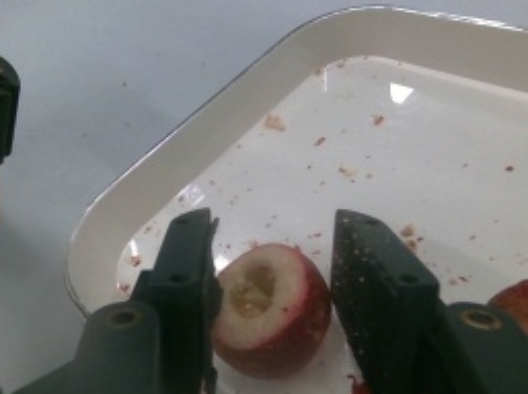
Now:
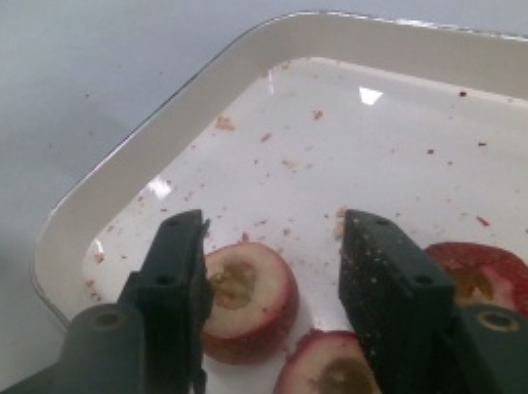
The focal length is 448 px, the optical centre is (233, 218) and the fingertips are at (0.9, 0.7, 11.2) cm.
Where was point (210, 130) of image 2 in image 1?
[258, 129]
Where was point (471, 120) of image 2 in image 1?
out of view
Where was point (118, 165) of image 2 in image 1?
[160, 161]
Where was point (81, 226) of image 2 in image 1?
[117, 225]
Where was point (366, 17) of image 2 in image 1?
[436, 15]
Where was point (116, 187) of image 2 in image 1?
[156, 185]
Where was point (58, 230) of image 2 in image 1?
[94, 228]
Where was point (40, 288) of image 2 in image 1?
[71, 288]
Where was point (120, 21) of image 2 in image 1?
[162, 8]
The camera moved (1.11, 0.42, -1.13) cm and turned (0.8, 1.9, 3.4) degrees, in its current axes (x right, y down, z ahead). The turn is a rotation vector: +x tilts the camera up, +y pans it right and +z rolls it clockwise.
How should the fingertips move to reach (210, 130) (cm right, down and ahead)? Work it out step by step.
In image 1: (258, 129)
Lens distortion: small
Corrected for the turn = (258, 129) rotated by (-0.8, -1.9, -3.4) degrees = (238, 135)
Shift in x = 238 - 210 = 28 px
Pixels from centre = 238 - 233 = 5 px
Depth = (focal length * move right - pixels from centre * move ahead) / shift = (448 * 1.11 - 5 * (-1.13)) / 28 = (497.28 - (-5.65)) / 28 = 502.93 / 28 = 18.0 cm
Right of the camera = (x - centre x) * depth / focal length = (210 - 233) * 18.0 / 448 = -0.9 cm
Down from the camera = (y - centre y) * depth / focal length = (130 - 218) * 18.0 / 448 = -3.5 cm
From the fingertips = (right, down, depth) - fingertips = (-0.9, -3.5, 18.0) - (0.9, 0.7, 11.2) = (-1.8, -4.2, 6.8) cm
Between the fingers? no
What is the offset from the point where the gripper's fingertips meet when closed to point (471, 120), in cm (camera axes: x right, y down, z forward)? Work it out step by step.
In image 1: out of view, so can't triangulate
Depth by eye ≈ 14.2 cm
Right of the camera = (x - centre x) * depth / focal length = (471 - 233) * 14.2 / 448 = 7.5 cm
Down from the camera = (y - centre y) * depth / focal length = (120 - 218) * 14.2 / 448 = -3.1 cm
From the fingertips = (right, down, depth) - fingertips = (7.5, -3.1, 14.2) - (0.9, 0.7, 11.2) = (6.6, -3.8, 3.0) cm
Between the fingers? no
